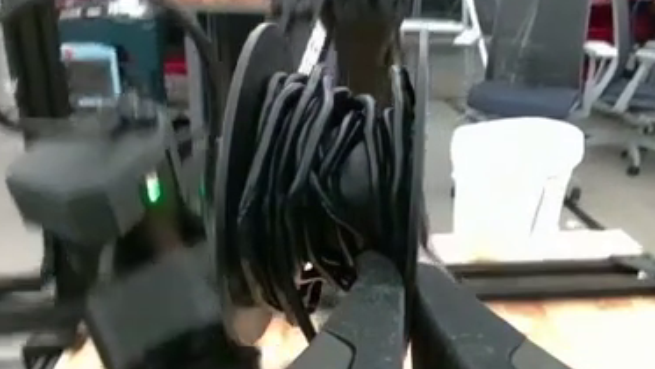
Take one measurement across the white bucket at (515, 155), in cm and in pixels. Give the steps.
Real span ≈ 39.0 cm
Edges: (453, 181), (569, 181)
Span in pixels = 569 - 453 = 116 px
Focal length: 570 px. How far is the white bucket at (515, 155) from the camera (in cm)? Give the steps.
Distance from the camera = focal length × real span / span in pixels = 570 × 39.0 / 116 = 191.6 cm
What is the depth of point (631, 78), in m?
3.465
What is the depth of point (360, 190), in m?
0.127
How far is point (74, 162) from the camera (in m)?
0.247
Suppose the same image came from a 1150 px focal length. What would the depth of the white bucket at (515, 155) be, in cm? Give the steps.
Distance from the camera = focal length × real span / span in pixels = 1150 × 39.0 / 116 = 386.6 cm
